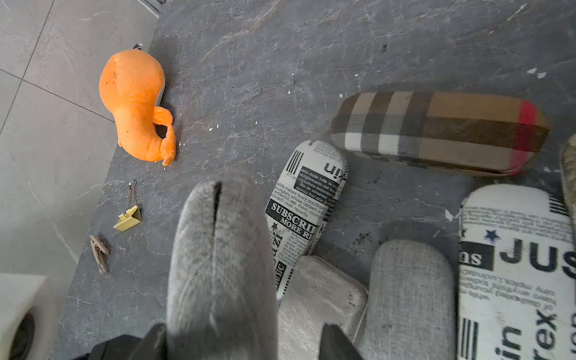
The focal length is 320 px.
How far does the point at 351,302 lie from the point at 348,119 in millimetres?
154

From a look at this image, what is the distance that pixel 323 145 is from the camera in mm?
329

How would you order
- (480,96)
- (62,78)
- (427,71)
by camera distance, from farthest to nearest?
(62,78) → (427,71) → (480,96)

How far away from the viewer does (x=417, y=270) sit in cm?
25.8

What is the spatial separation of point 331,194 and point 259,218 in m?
0.23

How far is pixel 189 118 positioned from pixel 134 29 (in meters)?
0.34

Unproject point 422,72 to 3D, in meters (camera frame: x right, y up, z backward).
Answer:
(0.130, 0.100, -0.327)

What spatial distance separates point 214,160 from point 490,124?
0.33 metres

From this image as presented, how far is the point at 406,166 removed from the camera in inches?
12.35

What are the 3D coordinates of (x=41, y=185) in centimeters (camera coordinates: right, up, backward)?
(-47.7, -1.1, -56.3)

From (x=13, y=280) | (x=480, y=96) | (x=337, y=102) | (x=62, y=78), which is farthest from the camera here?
(x=62, y=78)

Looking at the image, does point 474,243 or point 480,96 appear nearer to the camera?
point 474,243

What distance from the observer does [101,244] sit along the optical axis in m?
0.54

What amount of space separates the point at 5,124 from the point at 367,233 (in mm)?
619

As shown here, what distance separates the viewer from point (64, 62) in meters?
0.57

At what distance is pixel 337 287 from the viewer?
0.28 meters

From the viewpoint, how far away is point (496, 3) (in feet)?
1.01

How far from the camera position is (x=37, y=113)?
54.1 cm

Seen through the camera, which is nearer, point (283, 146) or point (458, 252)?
point (458, 252)

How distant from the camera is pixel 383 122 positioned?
0.965 ft

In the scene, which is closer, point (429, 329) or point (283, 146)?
point (429, 329)

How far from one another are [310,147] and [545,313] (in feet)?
0.67

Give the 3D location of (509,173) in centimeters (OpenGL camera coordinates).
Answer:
(16.3, 0.6, -26.0)
